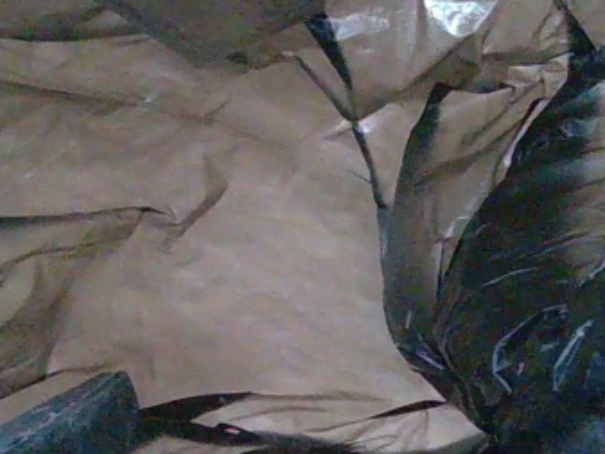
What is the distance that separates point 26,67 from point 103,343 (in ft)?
0.256

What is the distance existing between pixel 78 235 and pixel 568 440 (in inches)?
4.55

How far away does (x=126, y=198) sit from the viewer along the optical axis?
0.588 feet

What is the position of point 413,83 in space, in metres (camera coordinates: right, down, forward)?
(0.028, -0.035, 0.176)

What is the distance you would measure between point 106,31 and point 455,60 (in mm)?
80

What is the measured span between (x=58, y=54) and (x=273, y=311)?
10.5 centimetres

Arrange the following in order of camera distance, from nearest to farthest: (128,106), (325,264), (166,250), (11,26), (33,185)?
(11,26) → (33,185) → (128,106) → (166,250) → (325,264)

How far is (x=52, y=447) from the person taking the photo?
0.108m

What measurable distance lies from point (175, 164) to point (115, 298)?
0.039 metres

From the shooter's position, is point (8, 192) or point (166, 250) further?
point (166, 250)

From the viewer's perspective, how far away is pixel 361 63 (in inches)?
6.77

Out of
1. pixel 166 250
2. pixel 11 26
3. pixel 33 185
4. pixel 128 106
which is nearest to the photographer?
pixel 11 26

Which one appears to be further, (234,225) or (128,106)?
(234,225)

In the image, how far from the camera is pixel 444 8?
162 mm

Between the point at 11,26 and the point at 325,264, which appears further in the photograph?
the point at 325,264

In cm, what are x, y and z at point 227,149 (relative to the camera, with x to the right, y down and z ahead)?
(-2.1, -2.1, 20.5)

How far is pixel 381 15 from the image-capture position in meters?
0.164

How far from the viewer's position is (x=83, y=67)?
148mm

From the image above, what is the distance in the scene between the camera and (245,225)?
21.4cm

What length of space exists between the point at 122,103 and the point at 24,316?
5.4 cm

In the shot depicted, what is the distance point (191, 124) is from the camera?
193 millimetres

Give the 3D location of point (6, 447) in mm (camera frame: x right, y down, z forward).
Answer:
(-42, 31, 99)

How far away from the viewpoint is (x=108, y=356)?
186 mm
